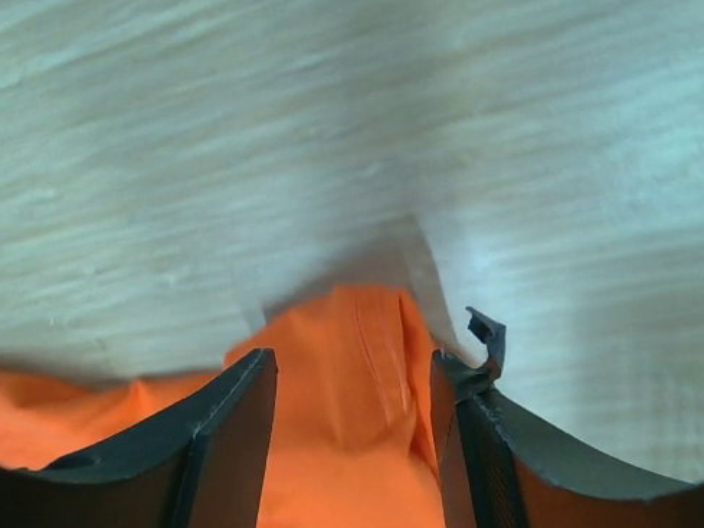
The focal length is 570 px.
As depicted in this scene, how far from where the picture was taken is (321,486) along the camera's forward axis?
0.236m

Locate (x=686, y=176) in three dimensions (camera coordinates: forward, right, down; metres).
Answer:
(0.176, 0.105, -0.028)

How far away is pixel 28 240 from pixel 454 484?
212mm

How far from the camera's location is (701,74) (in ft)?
0.540

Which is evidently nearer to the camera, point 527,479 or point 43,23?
point 527,479

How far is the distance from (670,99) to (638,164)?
20mm

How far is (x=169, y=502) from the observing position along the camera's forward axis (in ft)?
0.222

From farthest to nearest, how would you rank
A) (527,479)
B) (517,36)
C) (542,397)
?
(542,397), (517,36), (527,479)

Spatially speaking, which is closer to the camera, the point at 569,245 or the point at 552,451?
the point at 552,451

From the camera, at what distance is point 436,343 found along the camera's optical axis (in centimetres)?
21.7

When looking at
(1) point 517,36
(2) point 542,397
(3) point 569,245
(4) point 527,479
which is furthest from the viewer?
(2) point 542,397

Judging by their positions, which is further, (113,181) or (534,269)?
(113,181)

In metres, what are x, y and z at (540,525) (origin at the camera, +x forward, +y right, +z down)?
(0.060, 0.021, 0.029)

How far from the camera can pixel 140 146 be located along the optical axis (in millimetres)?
213

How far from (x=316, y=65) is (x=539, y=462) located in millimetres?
150

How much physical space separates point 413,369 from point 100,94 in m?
0.153

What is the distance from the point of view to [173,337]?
245mm

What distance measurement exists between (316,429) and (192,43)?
0.147 metres

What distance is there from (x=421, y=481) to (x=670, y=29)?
0.182 metres

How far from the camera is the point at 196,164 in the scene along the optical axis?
0.211 m

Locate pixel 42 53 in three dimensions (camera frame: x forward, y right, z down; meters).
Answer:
(0.208, -0.112, -0.076)

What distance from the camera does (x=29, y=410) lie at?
260mm

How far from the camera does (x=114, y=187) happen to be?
22.3 cm
